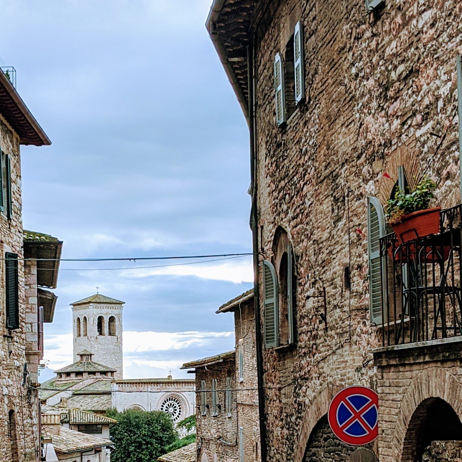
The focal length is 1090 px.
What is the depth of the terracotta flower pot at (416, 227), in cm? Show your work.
Edge pixels: (393, 230), (440, 218)
Real size: about 37.5 cm
Size in pixels = sqrt((440 - 393)^2 + (230 - 218)^2) = 49 px
Depth = focal length * real size / size in pixels = 1090 * 37.5 / 49 = 834.2 cm
